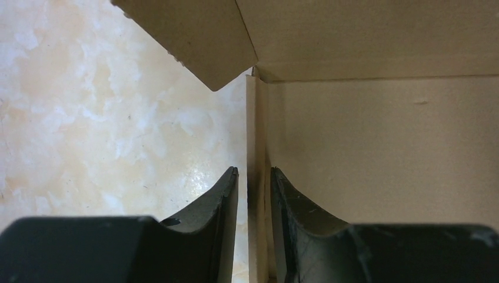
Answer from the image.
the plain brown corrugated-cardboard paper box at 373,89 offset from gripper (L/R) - 7.0 cm right
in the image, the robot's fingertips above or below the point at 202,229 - above
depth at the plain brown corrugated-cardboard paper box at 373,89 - 14.7 cm
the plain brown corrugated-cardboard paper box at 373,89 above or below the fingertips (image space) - above
